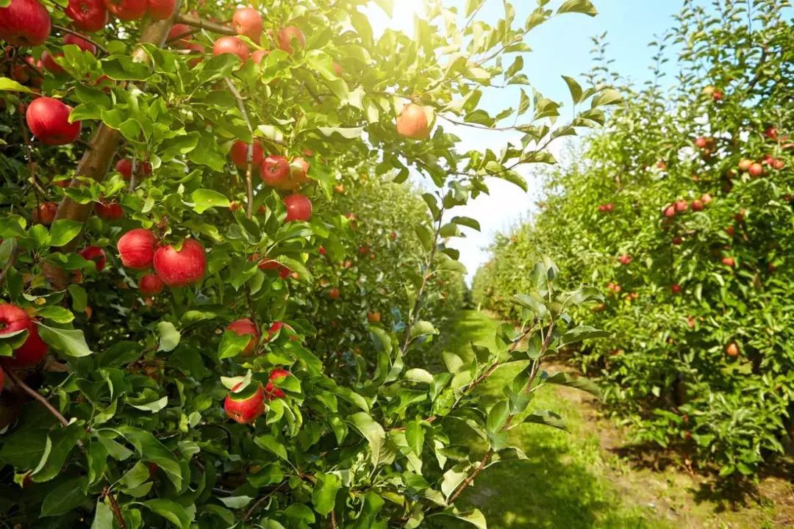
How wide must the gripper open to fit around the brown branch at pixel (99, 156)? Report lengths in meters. 0.04 meters
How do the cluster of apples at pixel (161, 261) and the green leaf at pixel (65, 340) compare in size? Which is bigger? The cluster of apples
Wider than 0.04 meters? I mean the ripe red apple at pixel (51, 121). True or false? True
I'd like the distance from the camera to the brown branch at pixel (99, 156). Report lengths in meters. 0.84 meters
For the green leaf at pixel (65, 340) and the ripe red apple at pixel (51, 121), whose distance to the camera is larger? The ripe red apple
